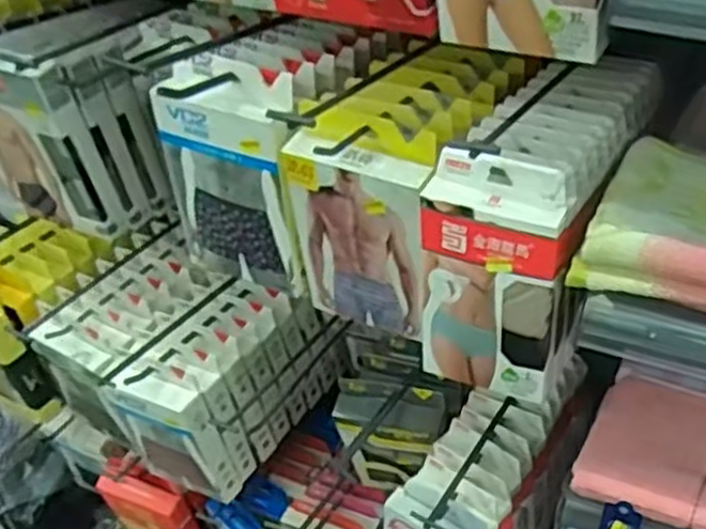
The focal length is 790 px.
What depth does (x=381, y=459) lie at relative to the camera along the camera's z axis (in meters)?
1.066

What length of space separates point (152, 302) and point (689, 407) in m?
0.716

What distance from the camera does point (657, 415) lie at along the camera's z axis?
770 millimetres

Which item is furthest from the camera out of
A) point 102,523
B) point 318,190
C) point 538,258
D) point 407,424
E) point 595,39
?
point 102,523

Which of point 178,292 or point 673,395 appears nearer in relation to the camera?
point 673,395

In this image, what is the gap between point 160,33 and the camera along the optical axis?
0.956 m

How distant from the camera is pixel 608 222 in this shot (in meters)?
0.568

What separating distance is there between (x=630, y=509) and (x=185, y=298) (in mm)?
691

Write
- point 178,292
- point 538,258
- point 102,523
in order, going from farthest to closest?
point 102,523 → point 178,292 → point 538,258

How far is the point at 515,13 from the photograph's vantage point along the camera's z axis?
0.539 metres

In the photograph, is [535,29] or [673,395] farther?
[673,395]

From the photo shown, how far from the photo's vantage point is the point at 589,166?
2.077 ft

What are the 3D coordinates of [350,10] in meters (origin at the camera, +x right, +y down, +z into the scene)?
(0.003, -0.179, 0.615)

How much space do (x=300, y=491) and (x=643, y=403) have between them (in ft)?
1.963

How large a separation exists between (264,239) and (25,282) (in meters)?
0.502

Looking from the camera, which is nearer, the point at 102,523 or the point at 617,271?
the point at 617,271

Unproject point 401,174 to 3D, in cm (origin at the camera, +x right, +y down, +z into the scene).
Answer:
(4.4, -7.3, 68.7)

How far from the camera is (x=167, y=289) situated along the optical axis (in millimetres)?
1164

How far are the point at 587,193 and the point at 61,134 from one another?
572mm

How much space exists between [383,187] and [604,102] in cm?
21.6

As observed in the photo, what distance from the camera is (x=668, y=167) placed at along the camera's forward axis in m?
0.654

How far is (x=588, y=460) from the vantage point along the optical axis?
29.26 inches

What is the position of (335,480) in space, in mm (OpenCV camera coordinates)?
(-25, 317, 1153)
